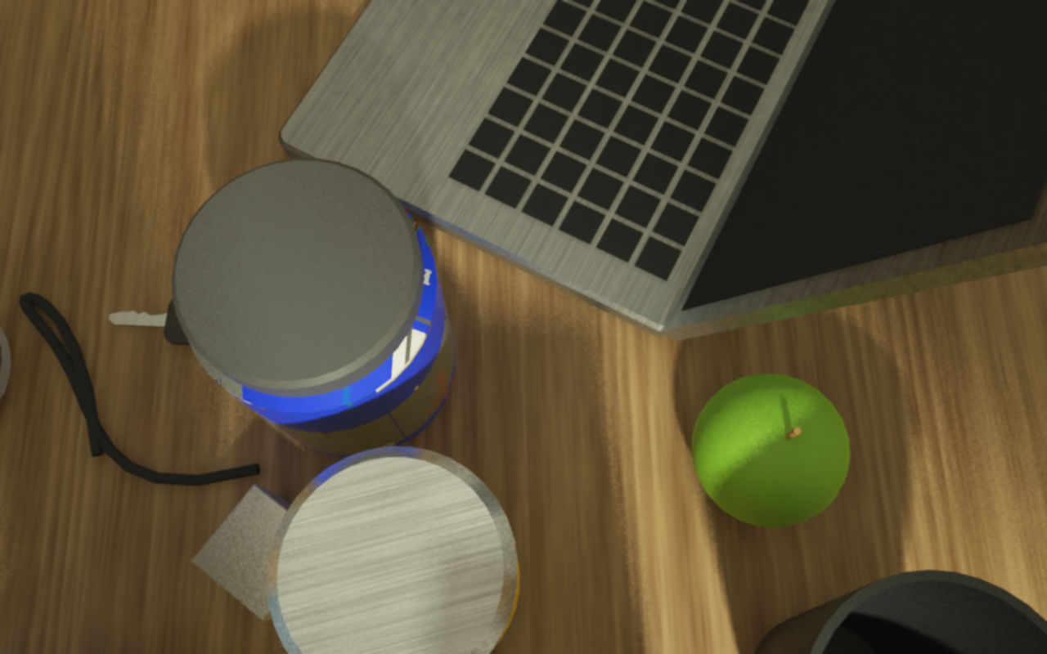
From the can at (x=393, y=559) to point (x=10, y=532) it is 8 inches.
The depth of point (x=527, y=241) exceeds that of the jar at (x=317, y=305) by 5 inches.
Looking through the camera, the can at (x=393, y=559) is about 10 inches away.
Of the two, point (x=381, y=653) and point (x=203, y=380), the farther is point (x=203, y=380).
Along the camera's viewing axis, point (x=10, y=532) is 14 inches out.
